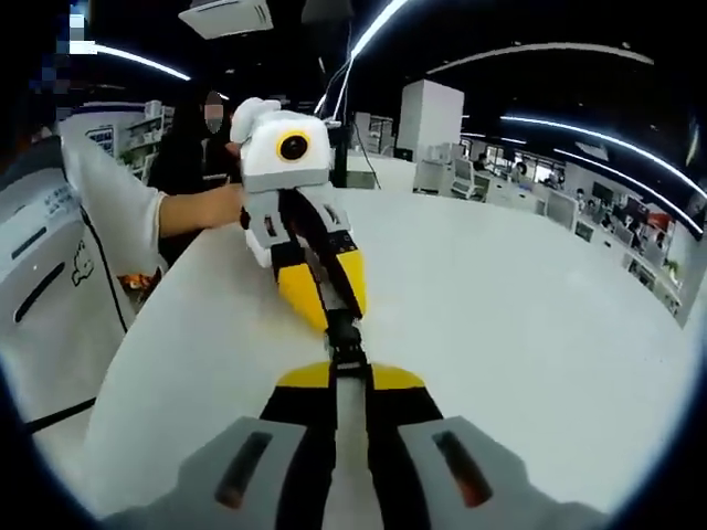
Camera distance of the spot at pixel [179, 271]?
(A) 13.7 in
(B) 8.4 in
(B)
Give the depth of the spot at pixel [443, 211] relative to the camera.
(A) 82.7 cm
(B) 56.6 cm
(B)
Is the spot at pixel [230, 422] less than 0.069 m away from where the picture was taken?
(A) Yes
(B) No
(B)
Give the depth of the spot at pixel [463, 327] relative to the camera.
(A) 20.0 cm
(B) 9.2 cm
(A)
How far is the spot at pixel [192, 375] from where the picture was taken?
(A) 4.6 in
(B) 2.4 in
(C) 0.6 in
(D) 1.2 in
(A)
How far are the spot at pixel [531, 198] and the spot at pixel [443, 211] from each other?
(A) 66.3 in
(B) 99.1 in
(B)
